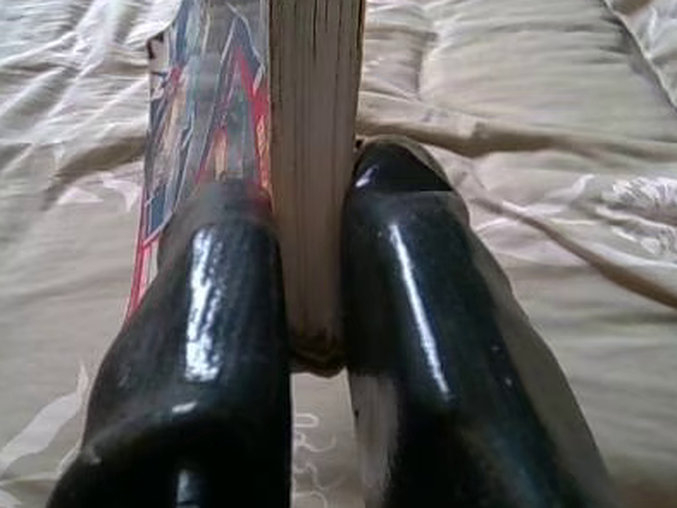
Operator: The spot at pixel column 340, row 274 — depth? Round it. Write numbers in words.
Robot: eight centimetres
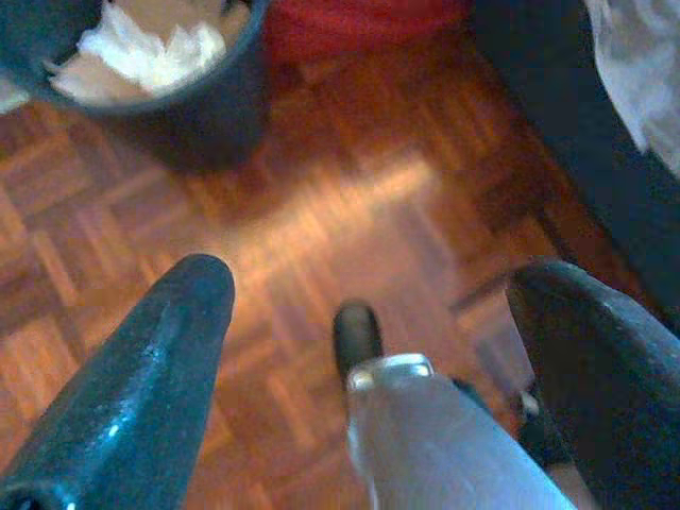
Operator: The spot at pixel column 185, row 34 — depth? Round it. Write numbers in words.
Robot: fifty-two centimetres
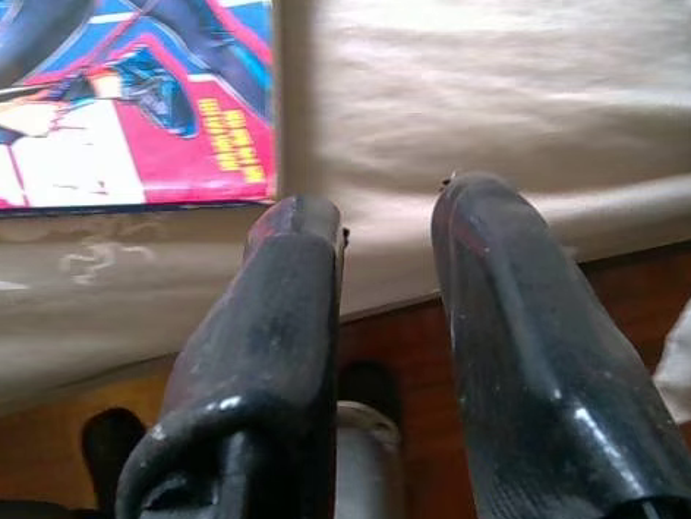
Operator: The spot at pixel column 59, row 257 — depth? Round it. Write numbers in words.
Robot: twenty-four centimetres
